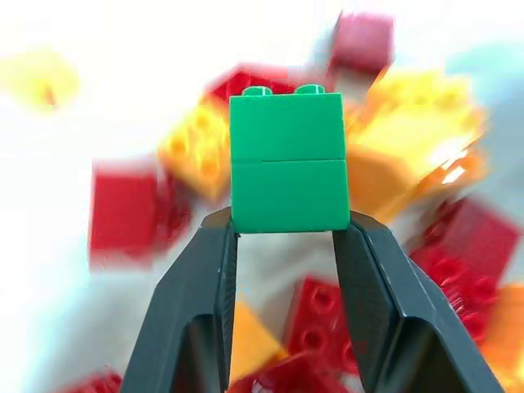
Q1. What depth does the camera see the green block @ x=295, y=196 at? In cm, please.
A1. 8

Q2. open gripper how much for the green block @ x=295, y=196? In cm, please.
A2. 2

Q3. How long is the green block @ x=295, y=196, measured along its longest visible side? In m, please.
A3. 0.03

